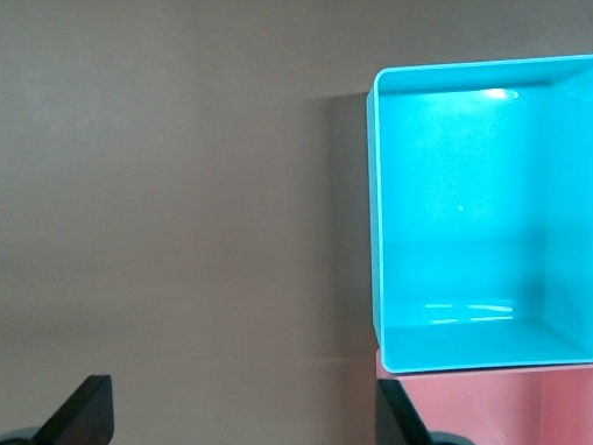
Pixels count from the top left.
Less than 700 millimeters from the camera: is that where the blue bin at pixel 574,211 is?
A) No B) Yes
B
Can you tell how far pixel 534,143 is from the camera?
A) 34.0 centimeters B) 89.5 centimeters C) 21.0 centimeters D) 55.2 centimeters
D
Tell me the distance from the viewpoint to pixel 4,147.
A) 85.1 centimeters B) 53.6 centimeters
B
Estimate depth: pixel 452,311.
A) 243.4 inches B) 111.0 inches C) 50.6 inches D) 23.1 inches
D
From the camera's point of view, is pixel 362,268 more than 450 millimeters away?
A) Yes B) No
A
